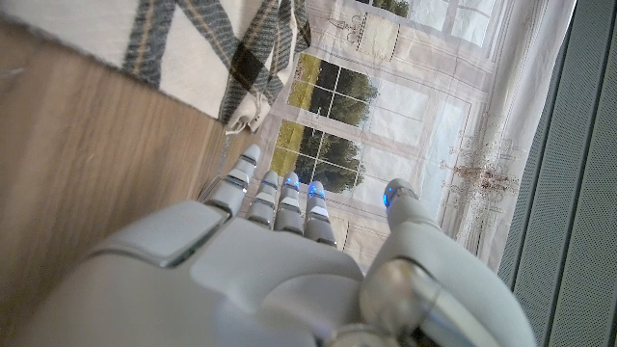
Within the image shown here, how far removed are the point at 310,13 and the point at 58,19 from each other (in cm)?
68.7

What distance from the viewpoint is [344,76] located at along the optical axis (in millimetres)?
643

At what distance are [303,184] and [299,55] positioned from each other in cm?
35.2

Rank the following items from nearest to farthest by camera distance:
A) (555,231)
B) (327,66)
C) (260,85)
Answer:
(260,85) < (327,66) < (555,231)

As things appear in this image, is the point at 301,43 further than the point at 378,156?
No

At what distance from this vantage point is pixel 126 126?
0.477ft

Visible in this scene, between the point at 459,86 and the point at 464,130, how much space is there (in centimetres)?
12.9

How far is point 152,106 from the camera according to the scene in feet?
0.537

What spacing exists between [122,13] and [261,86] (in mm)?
201

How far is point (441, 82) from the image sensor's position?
666 mm

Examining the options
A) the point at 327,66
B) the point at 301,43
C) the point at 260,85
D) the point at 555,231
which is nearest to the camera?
the point at 260,85

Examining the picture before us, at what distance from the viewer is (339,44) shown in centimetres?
64.3

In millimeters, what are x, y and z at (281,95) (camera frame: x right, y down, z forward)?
(-92, -229, 624)

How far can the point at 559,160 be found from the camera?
1.256m

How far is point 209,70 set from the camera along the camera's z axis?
225 millimetres

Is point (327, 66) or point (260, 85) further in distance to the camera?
point (327, 66)

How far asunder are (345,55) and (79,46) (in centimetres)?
65.2

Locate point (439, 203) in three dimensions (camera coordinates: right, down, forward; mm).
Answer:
(400, 67, 676)

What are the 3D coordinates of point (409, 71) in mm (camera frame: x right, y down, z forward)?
(297, -309, 657)

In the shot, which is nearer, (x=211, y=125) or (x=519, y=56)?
(x=211, y=125)

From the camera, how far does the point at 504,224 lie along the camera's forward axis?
2.229 ft

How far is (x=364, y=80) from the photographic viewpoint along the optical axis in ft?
2.124

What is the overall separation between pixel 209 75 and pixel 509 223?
89.5 cm
